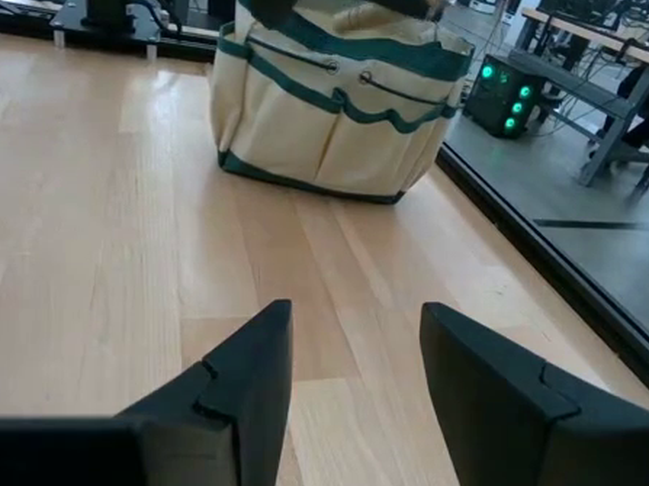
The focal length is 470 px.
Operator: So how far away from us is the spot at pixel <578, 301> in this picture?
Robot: The distance from the camera to the spot at pixel <578, 301> is 37.5 cm.
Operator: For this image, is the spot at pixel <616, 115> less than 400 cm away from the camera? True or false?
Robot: True
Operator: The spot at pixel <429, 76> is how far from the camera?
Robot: Along the camera's viewing axis, the spot at pixel <429, 76> is 32.6 cm out.
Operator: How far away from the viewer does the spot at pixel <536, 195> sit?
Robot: The distance between the lens and the spot at pixel <536, 195> is 271.5 cm.
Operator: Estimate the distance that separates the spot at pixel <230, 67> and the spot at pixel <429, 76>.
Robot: A string stretched from the spot at pixel <230, 67> to the spot at pixel <429, 76> would measure 15.0 cm.
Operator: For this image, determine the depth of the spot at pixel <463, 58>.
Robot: The camera sees the spot at pixel <463, 58> at a depth of 32.7 cm.
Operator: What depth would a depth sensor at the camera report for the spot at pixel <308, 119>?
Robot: The distance between the camera and the spot at pixel <308, 119> comes out to 35.1 cm.
